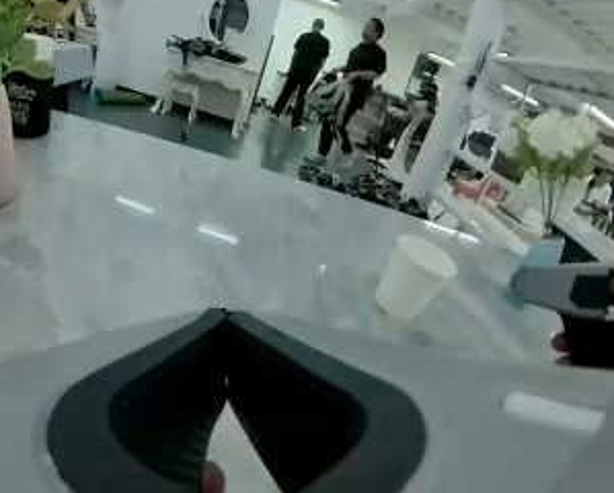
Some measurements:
Tell me if the spot at 350,25 is farther away than the spot at 477,255.
Yes

Can you tell me whether the spot at 202,134 or the spot at 58,239 is closer to the camera?
The spot at 58,239

Which is more close to camera, the spot at 298,190 or the spot at 50,167?
The spot at 50,167

